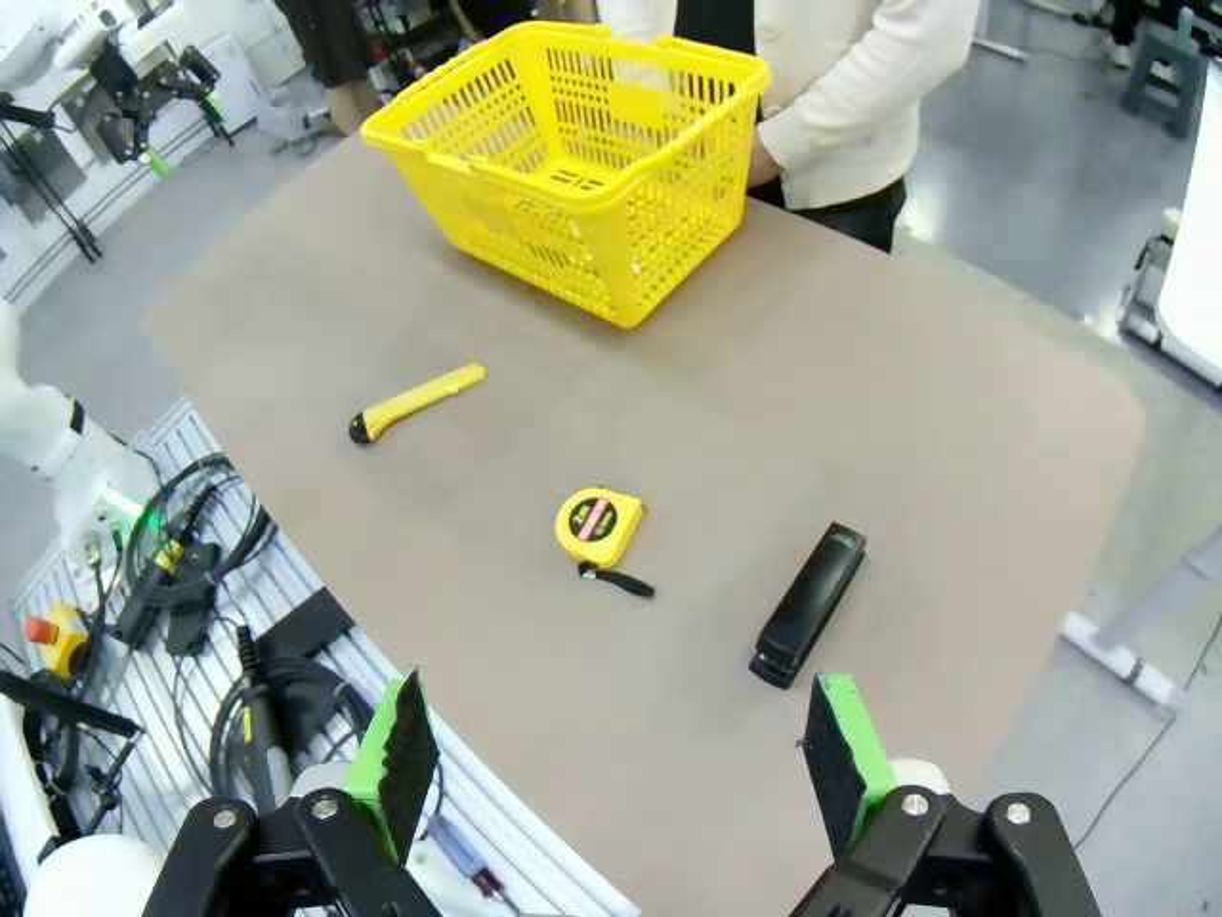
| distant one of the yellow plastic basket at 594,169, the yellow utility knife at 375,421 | yellow plastic basket |
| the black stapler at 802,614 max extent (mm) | 119 |
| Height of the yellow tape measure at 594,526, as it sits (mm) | 22 |
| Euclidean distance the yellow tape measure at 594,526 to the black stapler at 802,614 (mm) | 173 |
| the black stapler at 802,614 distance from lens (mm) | 439 |
